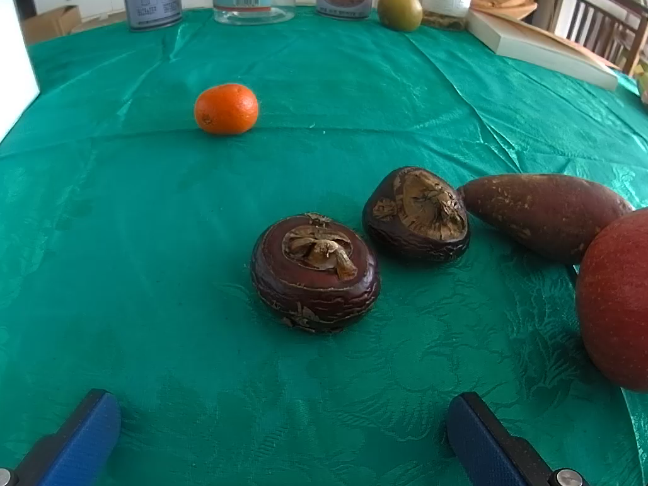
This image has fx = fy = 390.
I'm about to grab the dark brown round fruit at (x=313, y=269). How wide is it, in centimeters? Leave out the unit.

4.1

Could you figure out which of the dark brown round fruit at (x=313, y=269) and the tangerine at (x=229, y=107) is farther away?

tangerine

How far is the yellow-green round fruit at (x=401, y=10) from where the picture was taken, in centimeters? Leave out the unit.

31.3

distance camera the brown oblong tuber at (x=555, y=215)
(in centimeters) Leave out the unit.

12.8

